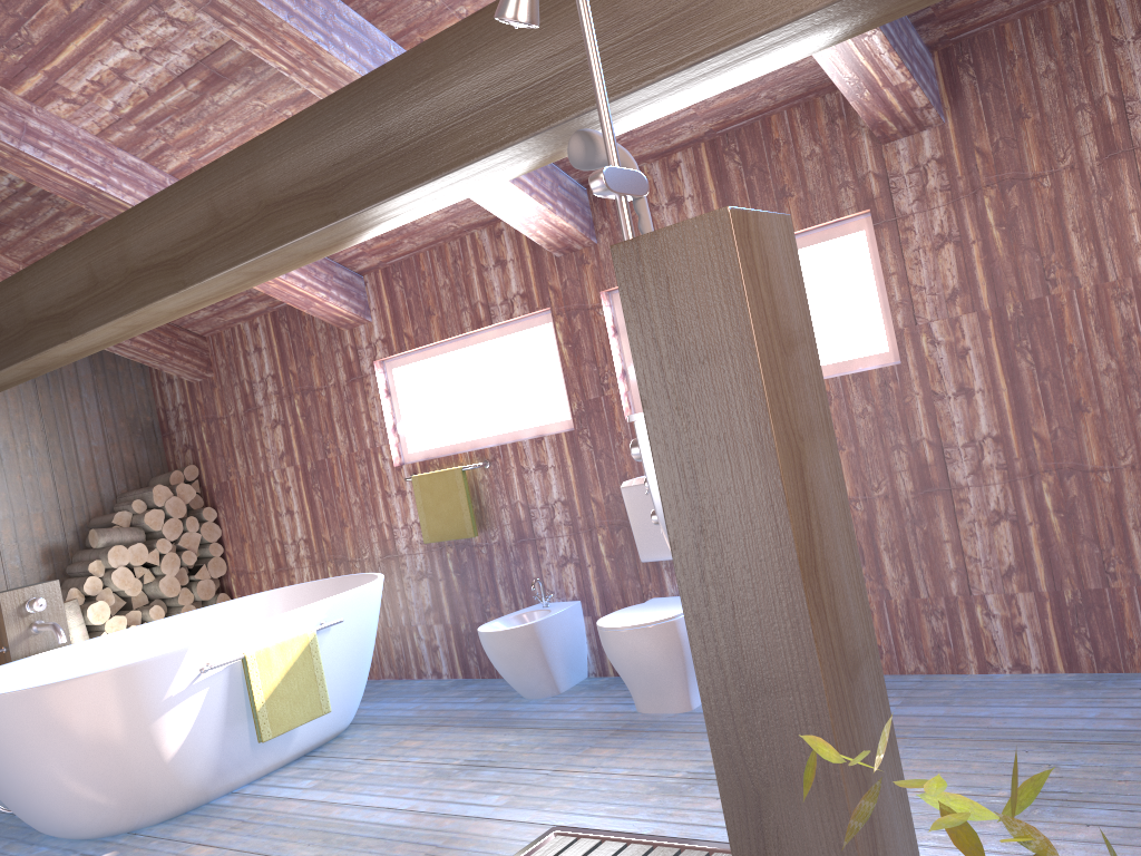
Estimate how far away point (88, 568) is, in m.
5.848
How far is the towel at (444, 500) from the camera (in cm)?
503.7
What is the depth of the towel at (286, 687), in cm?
401.0
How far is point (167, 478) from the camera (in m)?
6.376
